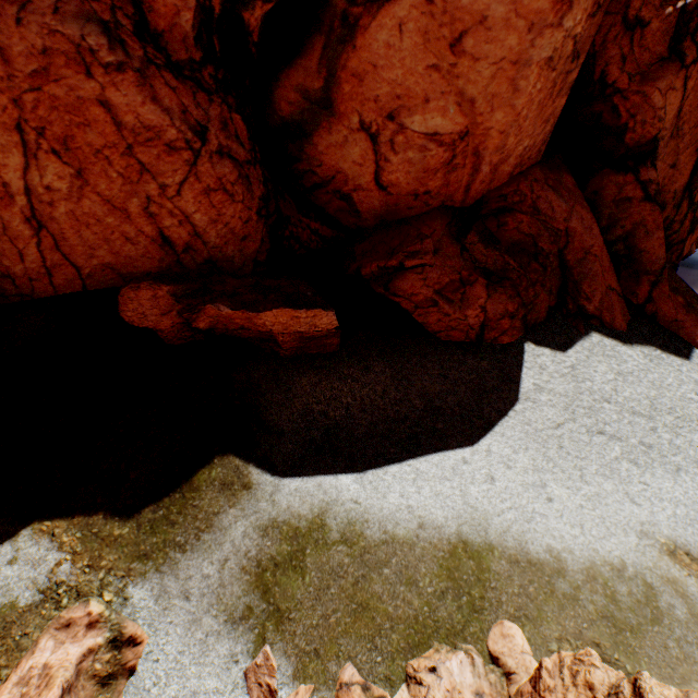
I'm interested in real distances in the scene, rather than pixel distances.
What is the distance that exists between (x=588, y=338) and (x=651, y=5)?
1501 centimetres

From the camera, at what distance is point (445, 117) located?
516 inches

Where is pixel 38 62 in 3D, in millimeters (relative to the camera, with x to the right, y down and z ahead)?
(-7883, -7274, 8867)

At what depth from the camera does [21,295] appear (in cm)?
1088

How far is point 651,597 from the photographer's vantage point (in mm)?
7672

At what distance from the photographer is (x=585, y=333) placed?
1397 centimetres

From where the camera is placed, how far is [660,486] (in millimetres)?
10125

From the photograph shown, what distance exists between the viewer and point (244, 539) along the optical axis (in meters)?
7.71

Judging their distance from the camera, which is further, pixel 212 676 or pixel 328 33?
pixel 328 33

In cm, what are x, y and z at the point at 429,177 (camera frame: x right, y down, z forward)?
(328, -703, 1429)

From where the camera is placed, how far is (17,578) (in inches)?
267

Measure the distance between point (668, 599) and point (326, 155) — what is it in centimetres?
1683

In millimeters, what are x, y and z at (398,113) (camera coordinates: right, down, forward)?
(1861, -8813, 13086)

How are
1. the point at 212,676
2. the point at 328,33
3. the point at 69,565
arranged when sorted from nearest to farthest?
the point at 212,676 < the point at 69,565 < the point at 328,33

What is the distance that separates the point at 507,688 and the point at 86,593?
26.4 ft

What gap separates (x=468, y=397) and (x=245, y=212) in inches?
385

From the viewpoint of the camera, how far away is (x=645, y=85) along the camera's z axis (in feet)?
52.4

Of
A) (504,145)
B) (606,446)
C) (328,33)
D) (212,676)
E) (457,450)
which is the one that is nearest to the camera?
(212,676)

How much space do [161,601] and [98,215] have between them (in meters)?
10.6

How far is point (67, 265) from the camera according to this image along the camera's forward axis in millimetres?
10992

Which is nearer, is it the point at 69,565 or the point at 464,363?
the point at 69,565

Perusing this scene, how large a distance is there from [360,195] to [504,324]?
7.96 metres

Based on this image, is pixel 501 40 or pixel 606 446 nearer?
pixel 606 446
